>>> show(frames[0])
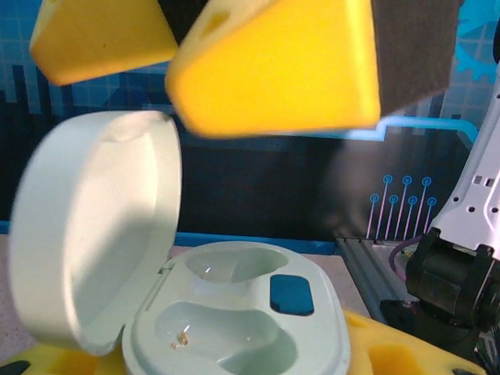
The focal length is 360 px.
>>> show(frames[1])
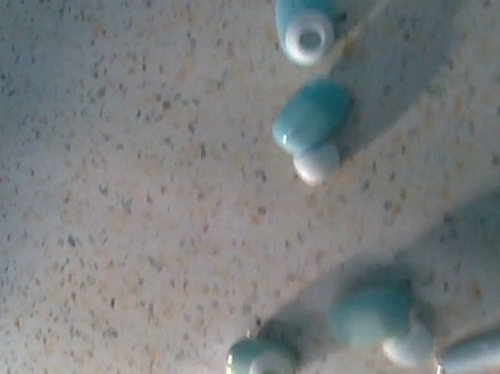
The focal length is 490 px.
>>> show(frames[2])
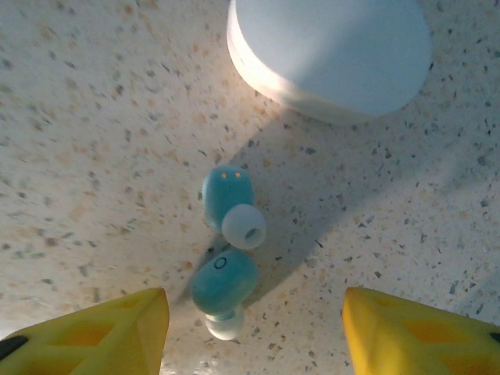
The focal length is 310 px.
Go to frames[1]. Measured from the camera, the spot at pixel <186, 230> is 163 mm away.
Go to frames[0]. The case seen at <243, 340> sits 60 mm from the camera.
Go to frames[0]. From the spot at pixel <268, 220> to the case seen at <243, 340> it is 649 mm.
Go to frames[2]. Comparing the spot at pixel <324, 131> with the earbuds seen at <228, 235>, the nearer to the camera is the earbuds seen at <228, 235>.
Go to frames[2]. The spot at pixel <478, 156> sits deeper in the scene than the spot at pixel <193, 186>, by 23 mm.
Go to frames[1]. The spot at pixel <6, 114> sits 199 mm from the camera.
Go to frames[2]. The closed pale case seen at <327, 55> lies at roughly 80 mm from the camera.
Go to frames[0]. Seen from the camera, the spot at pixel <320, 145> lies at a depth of 662 mm.
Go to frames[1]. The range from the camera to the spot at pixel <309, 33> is 124 mm.
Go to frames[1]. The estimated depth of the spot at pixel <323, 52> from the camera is 124 mm.
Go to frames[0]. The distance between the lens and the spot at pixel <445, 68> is 84 mm.
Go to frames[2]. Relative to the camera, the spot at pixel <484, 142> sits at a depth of 122 mm.
